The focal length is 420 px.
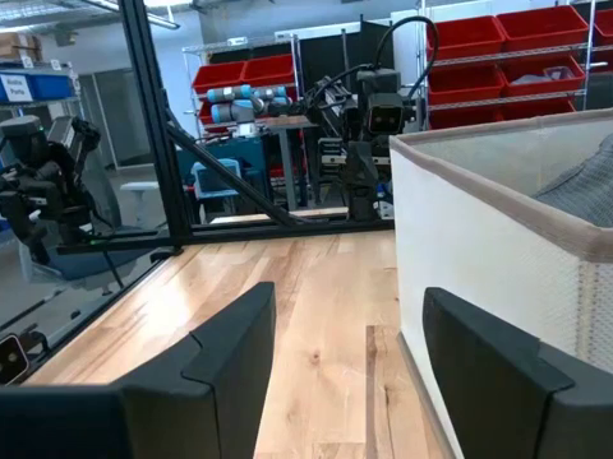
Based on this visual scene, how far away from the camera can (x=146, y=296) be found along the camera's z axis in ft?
2.00

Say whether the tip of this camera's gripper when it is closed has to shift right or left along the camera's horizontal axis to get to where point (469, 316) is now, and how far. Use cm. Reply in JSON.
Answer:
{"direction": "right", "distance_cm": 2.2}

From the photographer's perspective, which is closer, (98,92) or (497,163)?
(497,163)

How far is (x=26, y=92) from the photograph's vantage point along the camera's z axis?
11.696 ft

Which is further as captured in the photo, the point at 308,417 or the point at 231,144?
the point at 231,144

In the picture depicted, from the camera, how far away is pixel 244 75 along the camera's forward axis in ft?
13.10

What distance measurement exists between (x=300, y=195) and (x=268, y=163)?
0.32 m

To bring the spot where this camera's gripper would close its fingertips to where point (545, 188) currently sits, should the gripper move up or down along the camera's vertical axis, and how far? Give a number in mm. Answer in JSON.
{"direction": "up", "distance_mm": 56}

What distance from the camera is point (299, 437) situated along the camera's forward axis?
32.2cm

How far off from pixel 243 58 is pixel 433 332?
15.952ft

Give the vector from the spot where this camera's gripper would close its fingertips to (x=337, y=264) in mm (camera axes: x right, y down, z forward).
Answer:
(35, 34, 522)

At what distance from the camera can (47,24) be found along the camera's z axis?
4.60 m

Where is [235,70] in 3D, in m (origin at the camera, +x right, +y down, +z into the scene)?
(-0.689, -1.547, 4.043)

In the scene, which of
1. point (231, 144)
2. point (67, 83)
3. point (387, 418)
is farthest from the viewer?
point (67, 83)

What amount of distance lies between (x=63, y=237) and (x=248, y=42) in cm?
415.3

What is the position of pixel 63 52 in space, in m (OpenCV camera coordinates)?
(-2.751, -2.000, 4.695)

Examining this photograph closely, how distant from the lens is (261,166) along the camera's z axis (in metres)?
2.57

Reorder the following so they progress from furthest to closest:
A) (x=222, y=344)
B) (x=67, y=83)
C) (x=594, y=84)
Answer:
1. (x=67, y=83)
2. (x=594, y=84)
3. (x=222, y=344)

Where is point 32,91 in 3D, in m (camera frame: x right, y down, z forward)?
(-2.434, -1.231, 3.692)

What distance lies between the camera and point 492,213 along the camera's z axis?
0.559 ft

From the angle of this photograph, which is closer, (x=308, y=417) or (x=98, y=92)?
(x=308, y=417)

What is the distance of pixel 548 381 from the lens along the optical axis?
6.1cm

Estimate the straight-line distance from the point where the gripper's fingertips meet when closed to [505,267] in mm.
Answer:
91

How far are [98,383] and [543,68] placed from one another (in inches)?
144.92

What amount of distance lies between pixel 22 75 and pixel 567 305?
4.40 metres

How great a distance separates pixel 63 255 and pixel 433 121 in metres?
2.85

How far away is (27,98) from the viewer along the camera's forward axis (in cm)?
358.4
